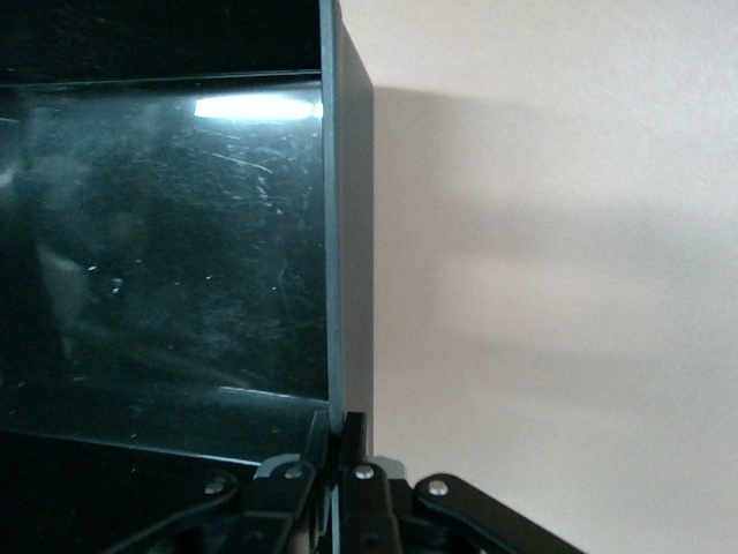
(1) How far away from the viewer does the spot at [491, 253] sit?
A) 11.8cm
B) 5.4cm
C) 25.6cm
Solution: C
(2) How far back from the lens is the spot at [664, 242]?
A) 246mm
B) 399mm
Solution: A
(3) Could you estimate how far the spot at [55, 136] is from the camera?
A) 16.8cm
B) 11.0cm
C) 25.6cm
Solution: C
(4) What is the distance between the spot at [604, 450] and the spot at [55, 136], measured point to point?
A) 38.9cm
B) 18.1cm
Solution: A
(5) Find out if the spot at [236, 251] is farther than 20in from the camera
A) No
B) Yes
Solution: A
